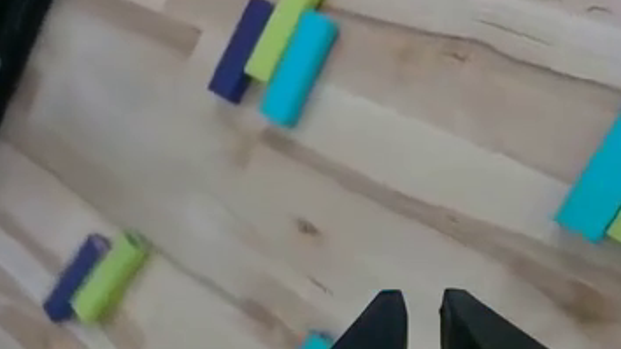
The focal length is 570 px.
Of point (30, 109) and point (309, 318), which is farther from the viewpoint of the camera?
point (30, 109)

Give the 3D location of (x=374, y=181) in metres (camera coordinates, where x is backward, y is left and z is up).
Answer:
(-0.357, -0.041, -0.005)

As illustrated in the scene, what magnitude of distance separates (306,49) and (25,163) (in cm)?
31.8

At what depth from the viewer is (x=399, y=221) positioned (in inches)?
13.47

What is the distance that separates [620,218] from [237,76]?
269 mm

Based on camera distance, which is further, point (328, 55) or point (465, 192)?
point (328, 55)

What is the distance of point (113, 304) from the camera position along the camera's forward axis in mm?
461

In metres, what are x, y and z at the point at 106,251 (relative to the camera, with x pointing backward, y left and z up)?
(-0.466, 0.158, -0.061)

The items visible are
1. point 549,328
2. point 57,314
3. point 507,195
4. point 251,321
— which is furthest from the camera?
point 57,314

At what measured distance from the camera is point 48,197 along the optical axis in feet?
1.747

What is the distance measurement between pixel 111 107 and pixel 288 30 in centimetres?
19.1

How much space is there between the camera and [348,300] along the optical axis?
0.350 m

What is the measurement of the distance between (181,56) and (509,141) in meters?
0.275

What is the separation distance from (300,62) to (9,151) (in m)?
0.338

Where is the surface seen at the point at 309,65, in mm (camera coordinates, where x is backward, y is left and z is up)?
(-387, -1, 71)

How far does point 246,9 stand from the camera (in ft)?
1.399

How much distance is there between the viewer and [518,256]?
29.9cm

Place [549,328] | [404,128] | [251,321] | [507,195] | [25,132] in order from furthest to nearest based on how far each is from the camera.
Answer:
1. [25,132]
2. [251,321]
3. [404,128]
4. [507,195]
5. [549,328]

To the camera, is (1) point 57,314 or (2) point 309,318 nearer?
(2) point 309,318

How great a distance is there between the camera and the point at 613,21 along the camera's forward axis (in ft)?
0.975

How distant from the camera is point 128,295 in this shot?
0.454 metres

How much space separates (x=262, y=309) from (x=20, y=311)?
0.263m

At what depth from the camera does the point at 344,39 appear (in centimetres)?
39.2
